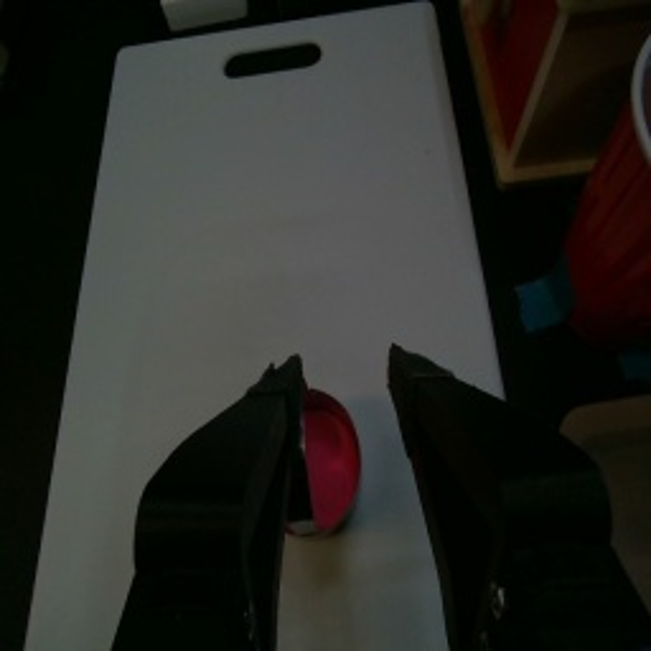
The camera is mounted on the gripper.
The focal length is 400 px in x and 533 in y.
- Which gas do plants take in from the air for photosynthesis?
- Carbon dioxide
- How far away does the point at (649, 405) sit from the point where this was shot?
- 0.211 m.
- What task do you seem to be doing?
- Picking up a small object
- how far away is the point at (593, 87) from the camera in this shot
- 0.221 m.
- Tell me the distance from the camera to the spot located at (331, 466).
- 0.216 m.
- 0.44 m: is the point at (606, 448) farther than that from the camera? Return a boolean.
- False
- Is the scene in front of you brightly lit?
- No, the scene is quite dark.
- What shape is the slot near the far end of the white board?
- It is a long oval with rounded ends.
